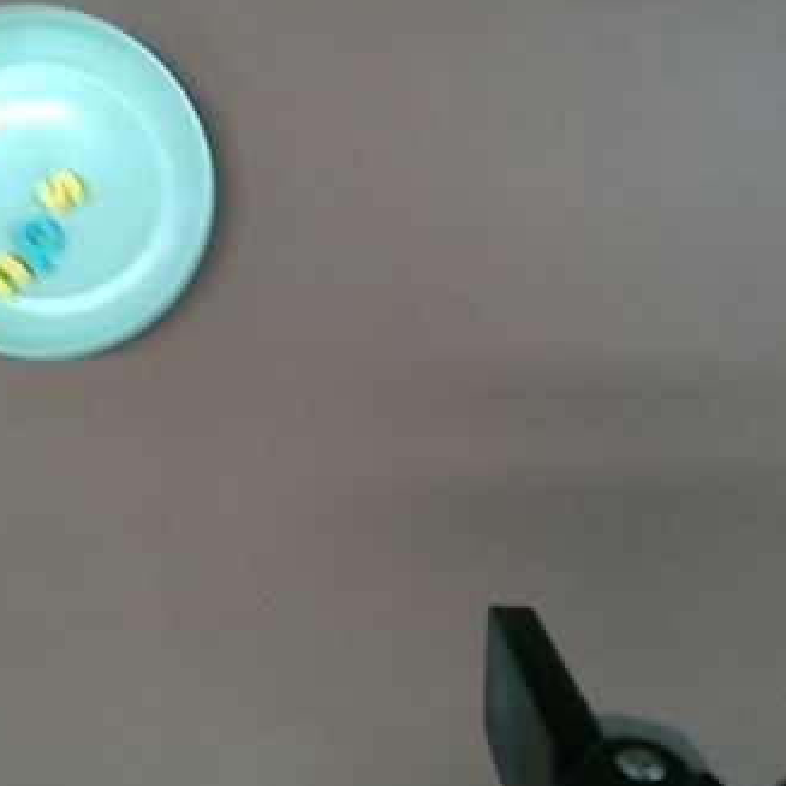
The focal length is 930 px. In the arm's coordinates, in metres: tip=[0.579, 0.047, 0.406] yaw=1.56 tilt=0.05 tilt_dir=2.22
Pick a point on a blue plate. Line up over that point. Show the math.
Blue plate: at (32, 260)
Spot straight below the gripper: (235, 326)
Error right in the picture: about -0.119 m
Error up in the picture: about 0.044 m
Picture right, in the arm's axes = (cos(yaw), sin(yaw)) = (cos(1.56), sin(1.56)) = (0.011, 1.000)
Picture up, in the arm's axes = (-sin(yaw), cos(yaw)) = (-1.000, 0.011)
Move = error right * picture right + error up * picture up = -0.119 * (0.011, 1.000) + 0.044 * (-1.000, 0.011) = (-0.045, -0.119) m
New position = tip + move = (0.579, 0.047) + (-0.045, -0.119) = (0.534, -0.072) m
Distance to move = sqrt((-0.045)^2 + (-0.119)^2) = 0.127 m
Lined up to begin with (within 0.02 m)? 0.127 >= 0.02, so no
